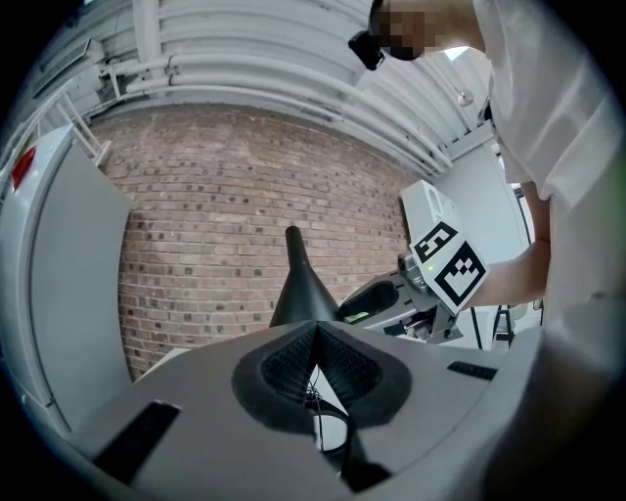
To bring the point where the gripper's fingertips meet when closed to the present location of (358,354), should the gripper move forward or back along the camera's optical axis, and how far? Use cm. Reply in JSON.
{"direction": "back", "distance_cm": 4.3}

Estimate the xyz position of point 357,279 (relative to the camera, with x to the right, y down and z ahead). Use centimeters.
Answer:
(30.1, 22.0, 100.0)

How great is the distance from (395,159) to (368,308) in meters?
2.180

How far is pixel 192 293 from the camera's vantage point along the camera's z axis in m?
0.604

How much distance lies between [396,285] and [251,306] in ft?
2.399

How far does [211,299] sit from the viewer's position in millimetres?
638

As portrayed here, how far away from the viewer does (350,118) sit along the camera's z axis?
118.0 cm

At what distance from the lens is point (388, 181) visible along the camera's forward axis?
1435 millimetres

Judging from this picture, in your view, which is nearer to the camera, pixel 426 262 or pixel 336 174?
pixel 426 262

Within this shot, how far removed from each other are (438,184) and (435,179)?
0.111 meters

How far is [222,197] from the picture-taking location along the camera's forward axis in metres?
0.754

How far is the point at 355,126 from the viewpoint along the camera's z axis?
1239mm

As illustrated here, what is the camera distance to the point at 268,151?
93.5 cm

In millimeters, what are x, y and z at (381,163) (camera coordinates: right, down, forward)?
(770, -963, 1472)

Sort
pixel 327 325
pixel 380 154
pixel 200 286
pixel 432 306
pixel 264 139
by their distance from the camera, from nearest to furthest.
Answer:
pixel 327 325 → pixel 432 306 → pixel 200 286 → pixel 264 139 → pixel 380 154

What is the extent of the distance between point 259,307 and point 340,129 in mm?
1785

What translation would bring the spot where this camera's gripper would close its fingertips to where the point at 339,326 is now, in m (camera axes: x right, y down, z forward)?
(0.010, 0.003, -0.012)

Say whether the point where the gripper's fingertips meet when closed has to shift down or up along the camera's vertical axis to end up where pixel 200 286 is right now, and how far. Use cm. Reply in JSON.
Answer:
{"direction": "down", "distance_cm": 14.1}

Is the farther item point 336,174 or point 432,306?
point 336,174

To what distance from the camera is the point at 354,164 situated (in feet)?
4.148

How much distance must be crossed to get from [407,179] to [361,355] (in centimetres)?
220.3

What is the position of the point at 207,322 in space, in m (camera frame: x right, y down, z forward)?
(-0.539, 0.377, 0.605)

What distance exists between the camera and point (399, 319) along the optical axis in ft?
0.464

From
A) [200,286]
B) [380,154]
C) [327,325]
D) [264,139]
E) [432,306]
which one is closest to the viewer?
[327,325]

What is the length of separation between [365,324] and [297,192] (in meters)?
0.940

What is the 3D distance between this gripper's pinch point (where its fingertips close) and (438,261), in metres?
0.120

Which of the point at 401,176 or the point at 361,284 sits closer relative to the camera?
the point at 361,284
